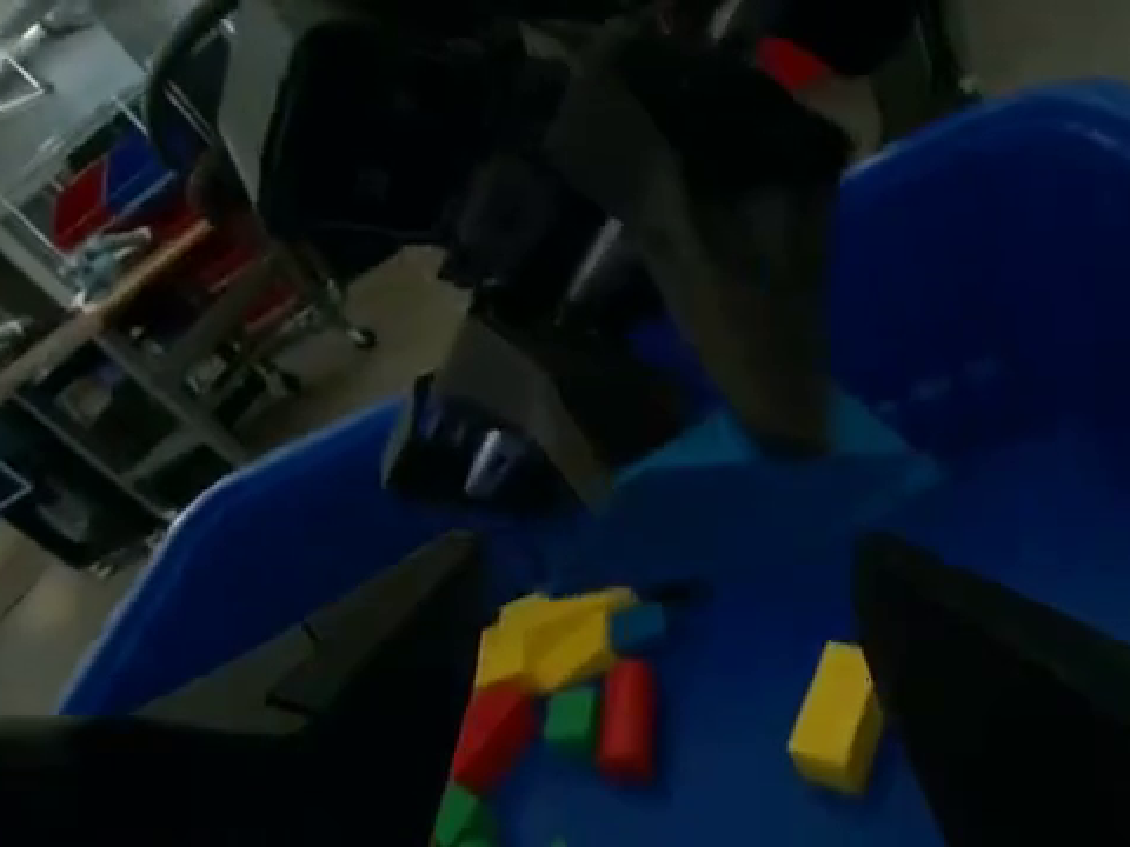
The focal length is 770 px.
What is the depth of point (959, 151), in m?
0.371
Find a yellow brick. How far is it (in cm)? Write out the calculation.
Pixel: (836, 730)
Edge pixels: (804, 705), (879, 727)
Size in pixels = sqrt((879 - 804)^2 + (727 - 705)^2) = 78 px
True size ≈ 3.6 cm
Distance = focal length * true size / size in pixels = 770 * 3.6 / 78 = 35.5 cm
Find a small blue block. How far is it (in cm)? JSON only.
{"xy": [639, 624], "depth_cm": 47.3}
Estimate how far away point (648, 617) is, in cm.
47.6
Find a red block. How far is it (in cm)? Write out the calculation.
Pixel: (629, 704)
Edge pixels: (624, 780), (629, 660)
Size in pixels = sqrt((629 - 624)^2 + (780 - 660)^2) = 120 px
True size ≈ 6.5 cm
Distance = focal length * true size / size in pixels = 770 * 6.5 / 120 = 41.7 cm
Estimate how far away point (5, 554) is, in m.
3.920
